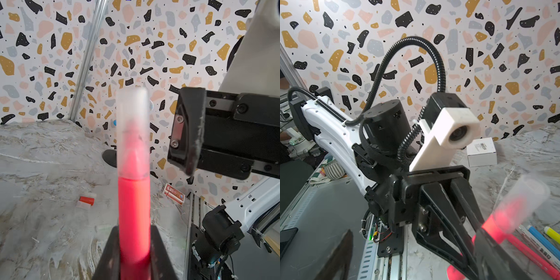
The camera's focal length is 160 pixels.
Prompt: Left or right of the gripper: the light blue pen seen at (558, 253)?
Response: right

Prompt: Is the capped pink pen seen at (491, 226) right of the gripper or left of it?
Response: right

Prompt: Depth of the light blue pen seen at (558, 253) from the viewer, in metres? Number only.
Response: 0.312

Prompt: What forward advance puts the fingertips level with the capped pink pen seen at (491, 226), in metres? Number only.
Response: 0.014

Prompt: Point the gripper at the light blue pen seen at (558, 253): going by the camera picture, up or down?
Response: down

